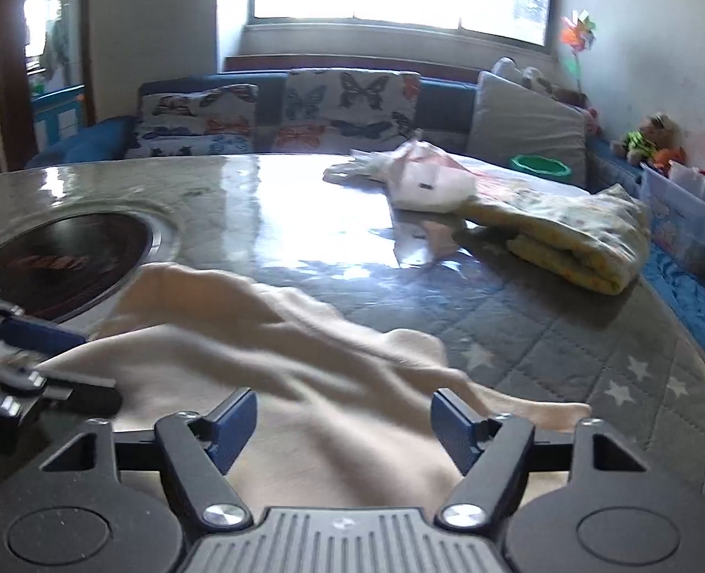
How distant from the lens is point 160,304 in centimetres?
22.4

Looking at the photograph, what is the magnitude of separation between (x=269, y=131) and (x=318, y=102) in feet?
0.900

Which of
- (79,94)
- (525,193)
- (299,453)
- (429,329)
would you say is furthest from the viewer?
(79,94)

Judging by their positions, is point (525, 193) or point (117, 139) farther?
point (117, 139)

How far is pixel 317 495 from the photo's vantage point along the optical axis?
0.141 m

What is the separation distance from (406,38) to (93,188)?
236.4 cm

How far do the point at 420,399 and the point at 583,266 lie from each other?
231 mm

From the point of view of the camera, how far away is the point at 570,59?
205.1 centimetres

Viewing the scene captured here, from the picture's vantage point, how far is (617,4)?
1453 millimetres

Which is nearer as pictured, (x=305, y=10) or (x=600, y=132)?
(x=600, y=132)

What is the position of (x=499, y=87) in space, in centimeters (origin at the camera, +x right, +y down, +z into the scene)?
(70.6, -95.4, 169.8)

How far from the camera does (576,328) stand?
10.84 inches

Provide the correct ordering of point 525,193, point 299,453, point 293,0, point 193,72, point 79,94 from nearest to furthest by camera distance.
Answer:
point 299,453
point 525,193
point 193,72
point 293,0
point 79,94

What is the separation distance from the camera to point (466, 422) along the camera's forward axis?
0.320ft

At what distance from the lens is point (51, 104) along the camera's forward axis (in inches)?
96.49

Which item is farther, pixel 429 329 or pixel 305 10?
pixel 305 10

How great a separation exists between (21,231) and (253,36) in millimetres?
2364

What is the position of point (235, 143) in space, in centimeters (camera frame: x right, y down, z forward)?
(-51.8, -64.1, 169.3)

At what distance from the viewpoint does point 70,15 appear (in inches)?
104.97

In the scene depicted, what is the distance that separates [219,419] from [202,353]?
113 millimetres

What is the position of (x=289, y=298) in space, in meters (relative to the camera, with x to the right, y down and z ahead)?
(-0.037, 0.007, 0.237)

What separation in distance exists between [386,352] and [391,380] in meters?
0.018

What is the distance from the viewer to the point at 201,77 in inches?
68.22
